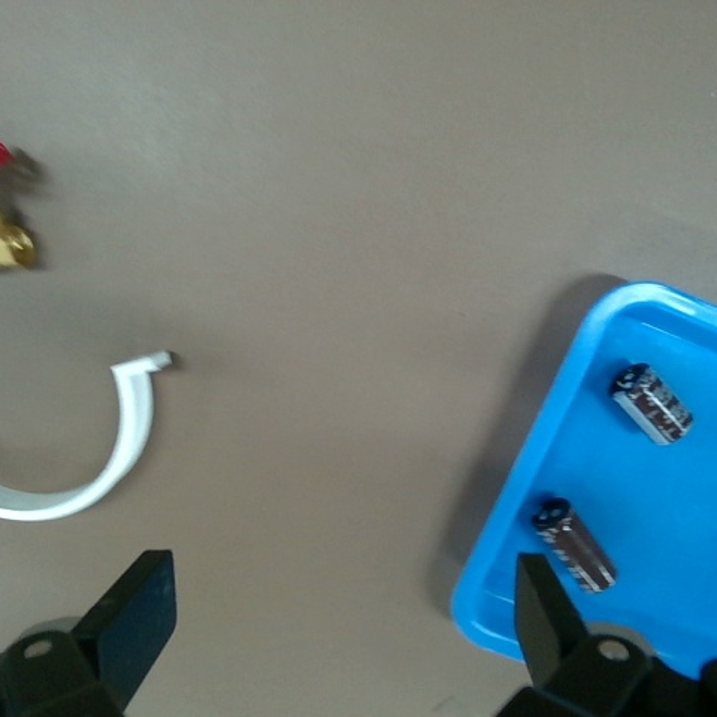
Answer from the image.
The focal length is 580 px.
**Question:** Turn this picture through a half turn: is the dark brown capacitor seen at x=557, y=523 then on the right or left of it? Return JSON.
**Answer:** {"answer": "left"}

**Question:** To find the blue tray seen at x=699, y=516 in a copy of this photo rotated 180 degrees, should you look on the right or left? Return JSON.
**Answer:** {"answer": "left"}

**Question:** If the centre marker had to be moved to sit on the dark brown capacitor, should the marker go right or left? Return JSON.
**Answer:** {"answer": "right"}

